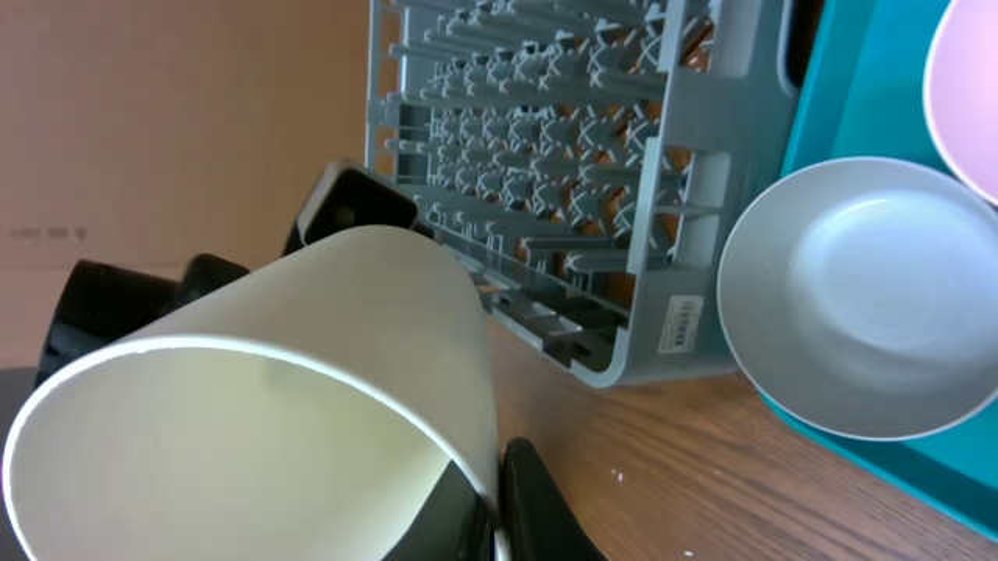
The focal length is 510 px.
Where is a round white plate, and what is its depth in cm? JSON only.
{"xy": [858, 278], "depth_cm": 25.0}
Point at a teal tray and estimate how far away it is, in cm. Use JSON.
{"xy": [861, 119], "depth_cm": 24.8}
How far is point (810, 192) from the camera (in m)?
0.241
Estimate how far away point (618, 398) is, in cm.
40.9
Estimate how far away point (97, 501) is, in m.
0.094
